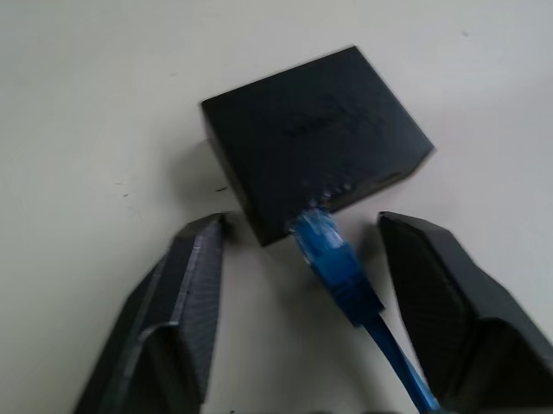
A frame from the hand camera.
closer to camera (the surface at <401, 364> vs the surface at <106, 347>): surface at <106, 347>
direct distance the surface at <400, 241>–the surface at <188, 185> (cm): 6.5
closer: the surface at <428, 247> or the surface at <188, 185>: surface at <428, 247>
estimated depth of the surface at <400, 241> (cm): 8.8
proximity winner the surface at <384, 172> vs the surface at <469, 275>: surface at <469, 275>
